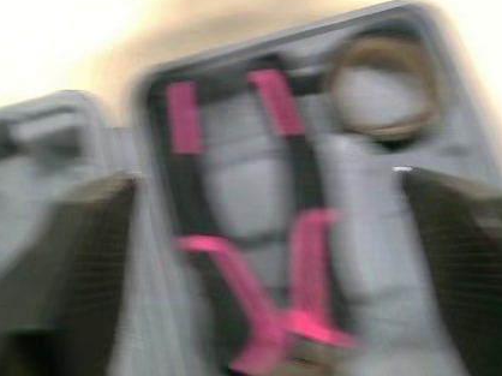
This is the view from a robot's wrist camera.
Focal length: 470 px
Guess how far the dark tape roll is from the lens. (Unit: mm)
180

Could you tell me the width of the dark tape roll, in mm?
42

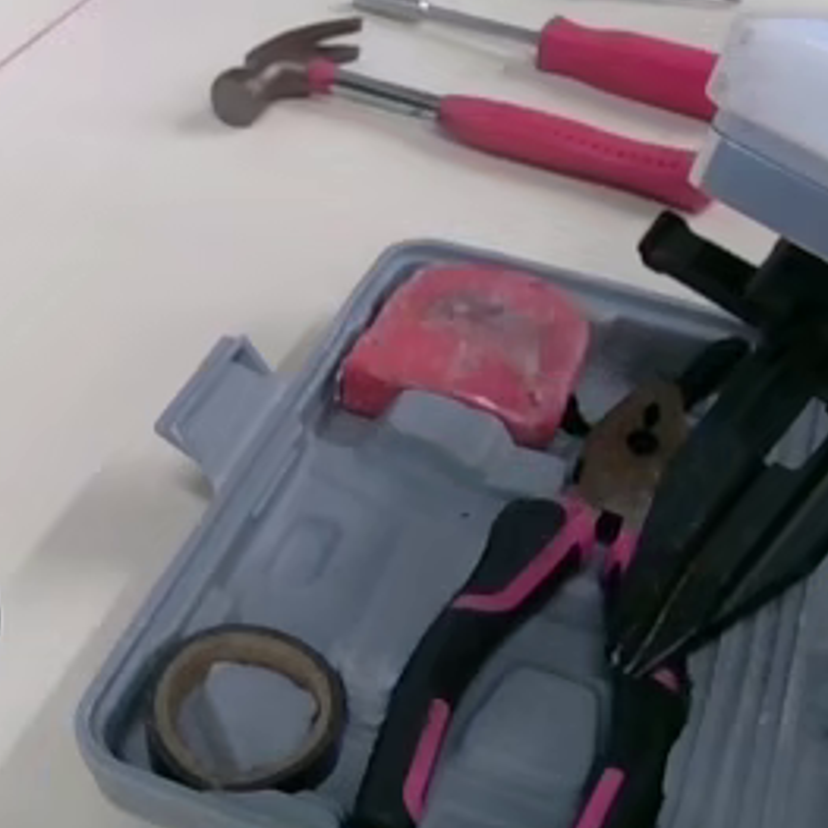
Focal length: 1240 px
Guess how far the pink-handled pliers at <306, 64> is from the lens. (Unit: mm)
461

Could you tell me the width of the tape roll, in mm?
41

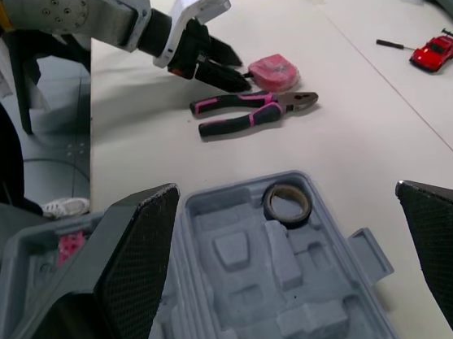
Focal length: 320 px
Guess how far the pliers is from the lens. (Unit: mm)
374

